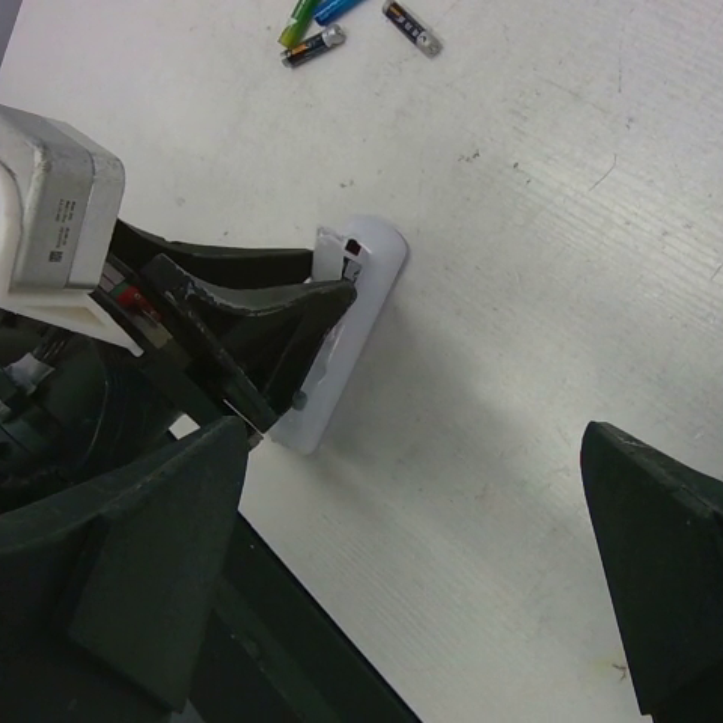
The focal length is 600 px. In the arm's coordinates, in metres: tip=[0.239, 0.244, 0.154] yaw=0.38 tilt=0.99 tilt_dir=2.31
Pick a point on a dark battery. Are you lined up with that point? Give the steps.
Dark battery: at (324, 41)
Where the gripper would land if lowered vertically: (570, 408)
Gap right in the image ~ -0.139 m
Gap up in the image ~ 0.213 m
Image right, in the arm's axes = (cos(yaw), sin(yaw)) = (cos(0.38), sin(0.38)) = (0.929, 0.371)
Image up, in the arm's axes = (-sin(yaw), cos(yaw)) = (-0.371, 0.929)
Move = gap right * image right + gap up * image up = -0.139 * (0.929, 0.371) + 0.213 * (-0.371, 0.929) = (-0.208, 0.146) m
Goal = tip + move = (0.239, 0.244) + (-0.208, 0.146) = (0.031, 0.390) m
Length of the move = sqrt((-0.208)**2 + 0.146**2) = 0.254 m
Lined up (within 0.02 m)? 0.254 >= 0.02, so no
